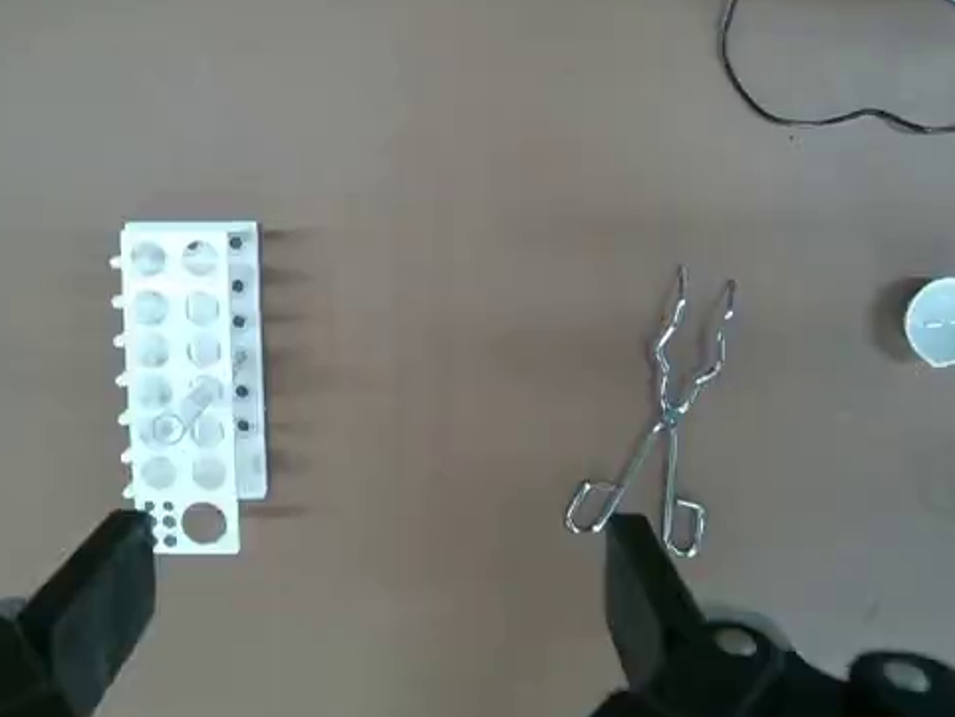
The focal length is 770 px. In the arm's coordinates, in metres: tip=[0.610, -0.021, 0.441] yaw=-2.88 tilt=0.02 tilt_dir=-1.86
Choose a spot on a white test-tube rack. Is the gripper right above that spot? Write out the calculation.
White test-tube rack: pixel (191, 388)
Where the gripper would land: (418, 277)
Error right in the image ≈ -0.148 m
Error up in the image ≈ -0.062 m
Image right, in the arm's axes = (cos(yaw), sin(yaw)) = (cos(-2.88), sin(-2.88)) = (-0.966, -0.259)
Image up, in the arm's axes = (-sin(yaw), cos(yaw)) = (0.259, -0.966)
Move = error right * image right + error up * image up = -0.148 * (-0.966, -0.259) + (-0.062) * (0.259, -0.966) = (0.127, 0.098) m
Target = tip + move = (0.610, -0.021) + (0.127, 0.098) = (0.737, 0.077) m
Length of the move = sqrt(0.127^2 + 0.098^2) = 0.160 m
Lined up (within 0.02 m)? 0.160 >= 0.02, so no
